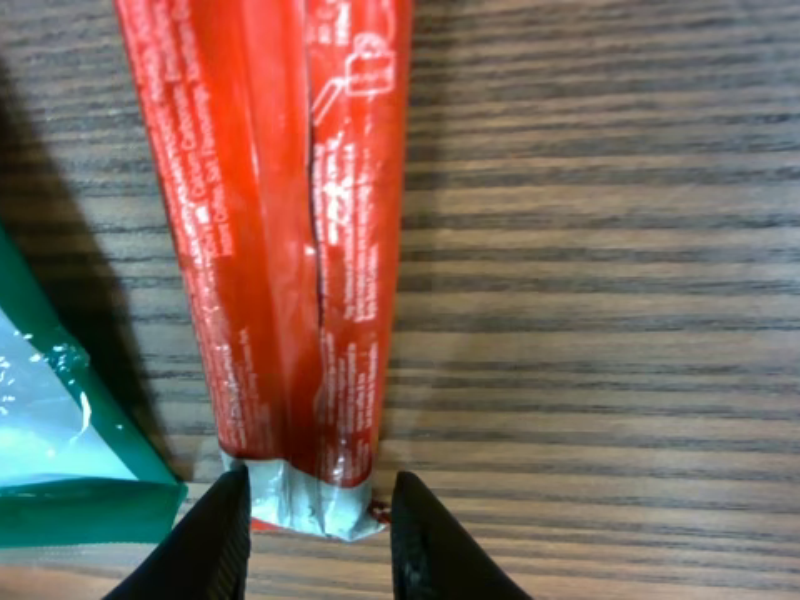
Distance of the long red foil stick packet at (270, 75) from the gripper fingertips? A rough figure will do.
About 7 cm from the long red foil stick packet at (270, 75).
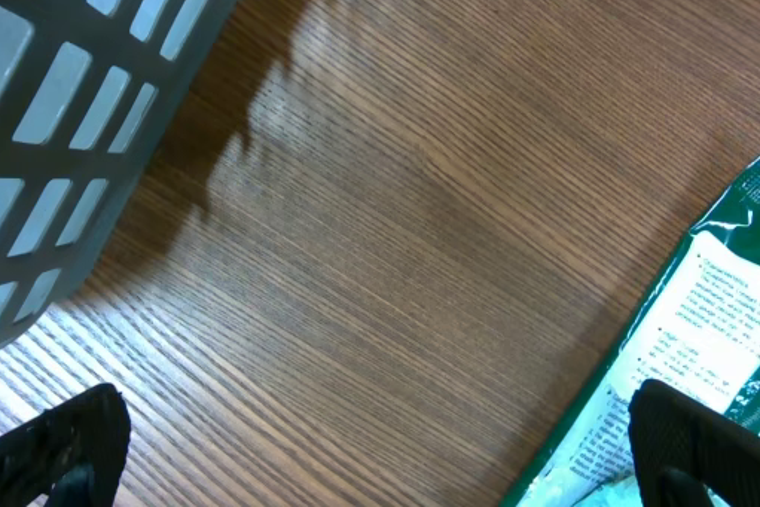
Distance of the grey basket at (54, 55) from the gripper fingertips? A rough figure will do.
About 12 cm from the grey basket at (54, 55).
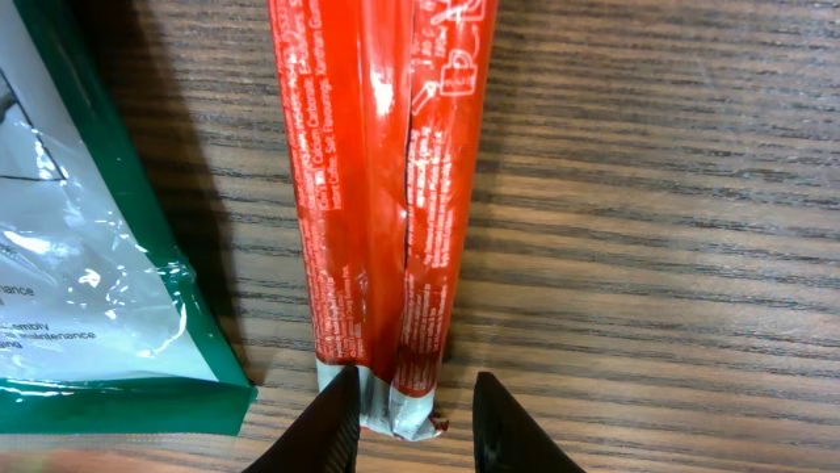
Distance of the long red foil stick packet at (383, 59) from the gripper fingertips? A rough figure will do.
About 7 cm from the long red foil stick packet at (383, 59).
